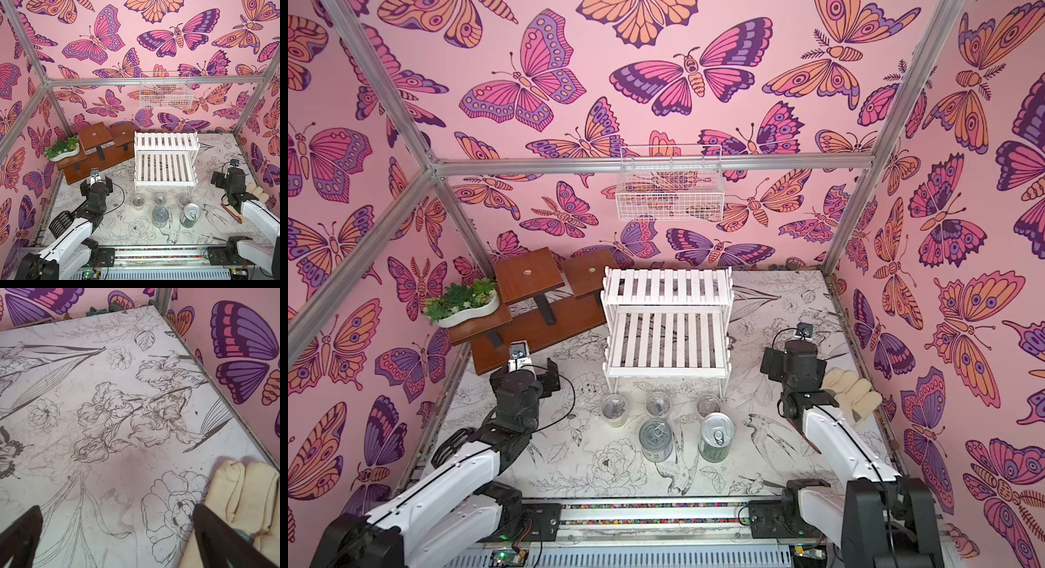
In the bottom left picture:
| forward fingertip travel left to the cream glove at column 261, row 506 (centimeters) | 6.2 |
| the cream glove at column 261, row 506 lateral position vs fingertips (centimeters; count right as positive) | +16.5 |
